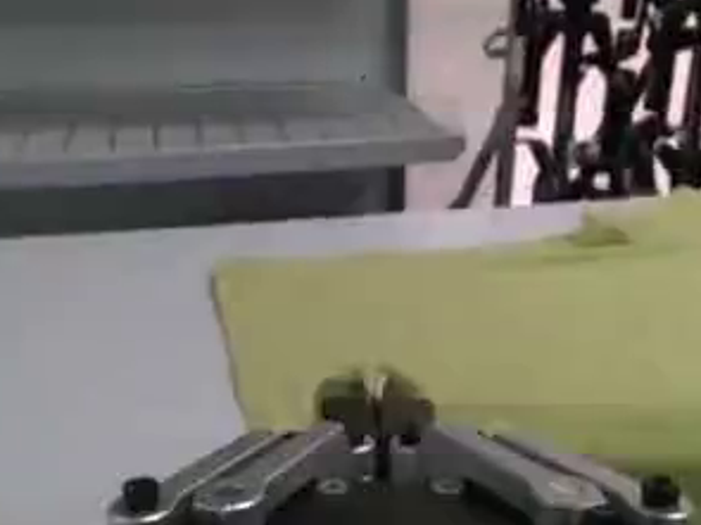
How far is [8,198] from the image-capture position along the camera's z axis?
4.269ft

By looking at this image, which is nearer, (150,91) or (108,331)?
(108,331)

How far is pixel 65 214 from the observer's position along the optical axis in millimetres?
1332

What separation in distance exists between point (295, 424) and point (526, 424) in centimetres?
10.7

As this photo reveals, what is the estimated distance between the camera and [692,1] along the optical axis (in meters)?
1.32

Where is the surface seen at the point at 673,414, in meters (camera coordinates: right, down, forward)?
(0.154, 0.072, 0.383)

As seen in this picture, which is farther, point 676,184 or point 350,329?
point 676,184

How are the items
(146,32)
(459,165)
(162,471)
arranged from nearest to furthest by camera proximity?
(162,471) → (146,32) → (459,165)

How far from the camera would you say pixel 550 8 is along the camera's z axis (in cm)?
125.9

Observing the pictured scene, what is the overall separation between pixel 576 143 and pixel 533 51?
0.624 feet

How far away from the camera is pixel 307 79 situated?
1.38 metres

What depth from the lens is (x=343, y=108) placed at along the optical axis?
1231 millimetres

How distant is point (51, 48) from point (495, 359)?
3.548ft

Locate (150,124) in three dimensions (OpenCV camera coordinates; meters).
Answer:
(-0.291, -0.200, 1.120)

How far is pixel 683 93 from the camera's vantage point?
1.35m

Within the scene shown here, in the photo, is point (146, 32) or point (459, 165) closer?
point (146, 32)

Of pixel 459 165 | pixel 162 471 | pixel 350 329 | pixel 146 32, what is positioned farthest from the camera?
pixel 459 165

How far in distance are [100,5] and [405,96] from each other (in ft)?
1.79

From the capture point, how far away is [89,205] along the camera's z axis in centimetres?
133.9

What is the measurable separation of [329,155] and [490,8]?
550 millimetres

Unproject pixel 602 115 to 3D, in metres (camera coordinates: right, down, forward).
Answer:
(0.384, -0.226, 1.199)

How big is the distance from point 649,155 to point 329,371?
108.3 centimetres

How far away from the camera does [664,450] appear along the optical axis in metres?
0.35
